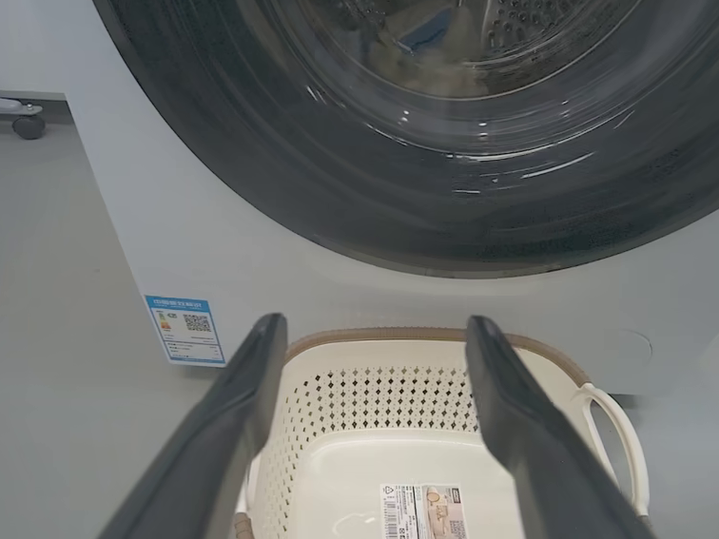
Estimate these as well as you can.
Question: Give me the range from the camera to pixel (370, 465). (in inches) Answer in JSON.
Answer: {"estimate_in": 19}

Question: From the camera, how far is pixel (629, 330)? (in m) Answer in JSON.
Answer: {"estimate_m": 0.45}

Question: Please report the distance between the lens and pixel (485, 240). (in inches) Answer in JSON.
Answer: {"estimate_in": 14}

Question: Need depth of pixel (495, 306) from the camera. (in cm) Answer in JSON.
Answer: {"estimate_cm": 44}

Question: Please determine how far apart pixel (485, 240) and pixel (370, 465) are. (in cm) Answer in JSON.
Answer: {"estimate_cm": 27}

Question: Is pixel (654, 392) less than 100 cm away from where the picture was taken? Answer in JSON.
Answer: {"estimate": true}

